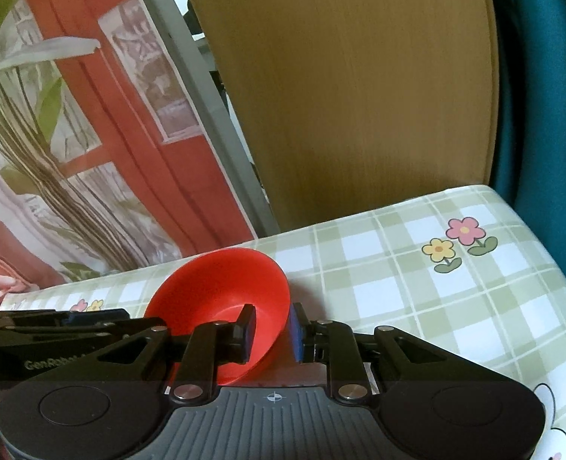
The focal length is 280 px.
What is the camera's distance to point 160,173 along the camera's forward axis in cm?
26.5

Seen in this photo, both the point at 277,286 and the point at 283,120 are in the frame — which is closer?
the point at 277,286

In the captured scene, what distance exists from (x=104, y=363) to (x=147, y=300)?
0.244 metres

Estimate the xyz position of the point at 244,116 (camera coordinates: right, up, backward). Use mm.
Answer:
(-35, 106, -246)

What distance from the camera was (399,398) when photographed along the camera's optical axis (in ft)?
0.165

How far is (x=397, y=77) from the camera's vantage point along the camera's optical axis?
0.709ft

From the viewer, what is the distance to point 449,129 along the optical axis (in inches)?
9.61

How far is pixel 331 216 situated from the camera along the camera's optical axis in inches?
12.88

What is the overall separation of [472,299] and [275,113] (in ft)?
0.765

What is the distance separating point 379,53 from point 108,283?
1.361ft

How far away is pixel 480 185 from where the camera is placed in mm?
270

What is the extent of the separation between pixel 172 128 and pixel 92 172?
0.114 m

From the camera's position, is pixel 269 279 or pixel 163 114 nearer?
pixel 269 279

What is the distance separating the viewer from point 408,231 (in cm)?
25.0

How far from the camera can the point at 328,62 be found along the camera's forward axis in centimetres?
21.3

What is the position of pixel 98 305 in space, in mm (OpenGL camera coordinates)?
(-233, -94, -290)

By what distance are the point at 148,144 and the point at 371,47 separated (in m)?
0.227

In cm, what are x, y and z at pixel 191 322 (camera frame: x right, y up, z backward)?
(-6.8, -6.9, -19.4)

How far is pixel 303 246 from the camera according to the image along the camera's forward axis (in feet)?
0.906

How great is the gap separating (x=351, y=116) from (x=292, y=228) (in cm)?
14.8

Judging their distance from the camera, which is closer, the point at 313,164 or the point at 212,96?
the point at 212,96
